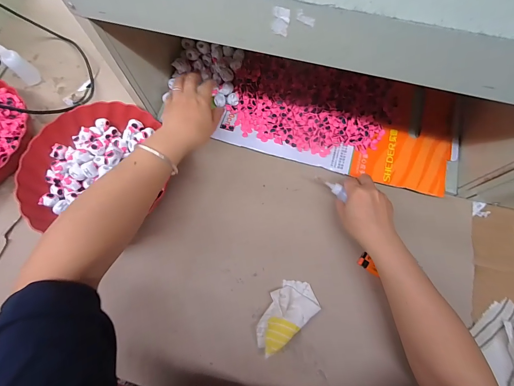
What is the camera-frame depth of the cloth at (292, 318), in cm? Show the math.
Edge pixels: (310, 285), (256, 340)
Actual size parallel to the image plane ≈ 11.3 cm
Size in the image = √((310 - 256)² + (340 - 285)²) = 77 px
Focal length ≈ 260 px
Distance from the camera = focal length · actual size / size in the image = 260 · 11.3 / 77 = 38.2 cm
